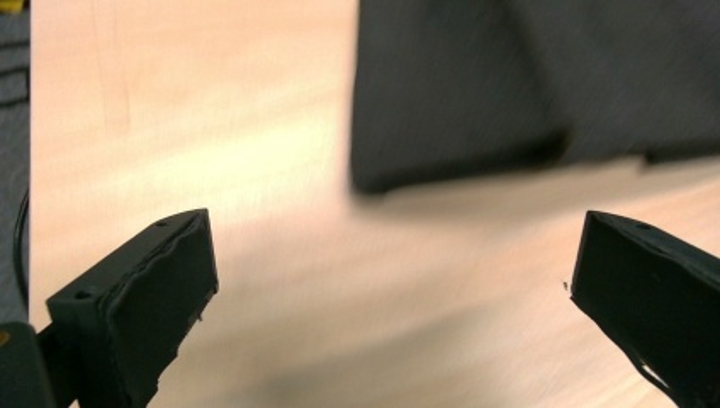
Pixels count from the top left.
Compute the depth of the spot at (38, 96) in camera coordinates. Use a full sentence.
The spot at (38, 96) has a depth from the camera of 14.9 cm.
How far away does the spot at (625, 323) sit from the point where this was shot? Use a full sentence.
The depth of the spot at (625, 323) is 7.5 cm.
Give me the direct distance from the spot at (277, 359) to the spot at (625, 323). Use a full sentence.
The estimated distance from the spot at (625, 323) to the spot at (277, 359) is 9.3 cm.
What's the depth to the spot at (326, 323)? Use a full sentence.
In camera coordinates, the spot at (326, 323) has a depth of 12.0 cm.
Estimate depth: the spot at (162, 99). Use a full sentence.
The spot at (162, 99) has a depth from the camera of 15.2 cm.
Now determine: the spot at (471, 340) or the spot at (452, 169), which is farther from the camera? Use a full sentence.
For the spot at (471, 340) versus the spot at (452, 169), the deeper object is the spot at (452, 169).
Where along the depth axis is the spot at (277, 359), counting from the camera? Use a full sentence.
The camera is separated from the spot at (277, 359) by 11.4 cm.
